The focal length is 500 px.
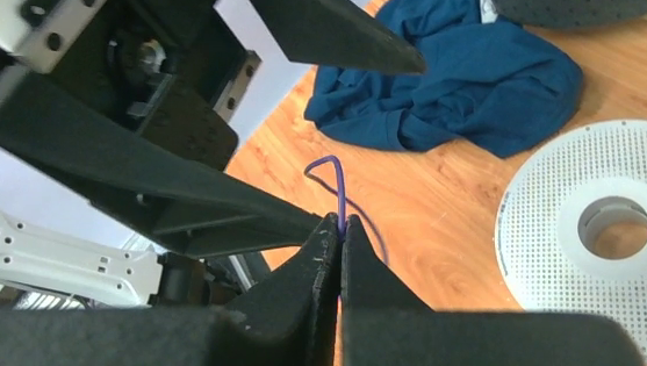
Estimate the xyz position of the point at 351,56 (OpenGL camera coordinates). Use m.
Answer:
(0.013, 0.058, -0.225)

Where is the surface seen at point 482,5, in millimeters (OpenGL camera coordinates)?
(201, 224, -605)

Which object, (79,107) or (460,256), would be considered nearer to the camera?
(79,107)

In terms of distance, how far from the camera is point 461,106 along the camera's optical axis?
57.8cm

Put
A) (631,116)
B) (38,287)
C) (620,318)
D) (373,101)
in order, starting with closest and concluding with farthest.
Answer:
(620,318) < (631,116) < (38,287) < (373,101)

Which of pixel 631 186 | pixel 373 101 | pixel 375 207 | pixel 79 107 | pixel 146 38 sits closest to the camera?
pixel 79 107

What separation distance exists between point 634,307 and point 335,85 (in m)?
0.517

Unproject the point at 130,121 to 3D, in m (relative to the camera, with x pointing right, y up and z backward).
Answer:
(-0.074, 0.024, -0.198)

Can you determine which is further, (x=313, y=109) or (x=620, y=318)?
(x=313, y=109)

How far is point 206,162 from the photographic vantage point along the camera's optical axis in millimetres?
224

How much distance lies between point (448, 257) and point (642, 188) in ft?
0.701

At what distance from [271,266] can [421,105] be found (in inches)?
11.93

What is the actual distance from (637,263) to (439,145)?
0.283 m

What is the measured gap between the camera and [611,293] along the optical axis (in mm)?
373

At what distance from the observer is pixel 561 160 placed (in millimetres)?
439

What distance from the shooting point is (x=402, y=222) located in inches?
23.70

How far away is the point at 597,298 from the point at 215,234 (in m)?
0.316

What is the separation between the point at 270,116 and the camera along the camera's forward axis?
0.855 metres

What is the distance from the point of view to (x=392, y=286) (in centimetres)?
9.0

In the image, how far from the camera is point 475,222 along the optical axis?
1.778 feet

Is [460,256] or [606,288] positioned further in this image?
[460,256]

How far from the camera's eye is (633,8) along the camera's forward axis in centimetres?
46.9

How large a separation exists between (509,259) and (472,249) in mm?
99
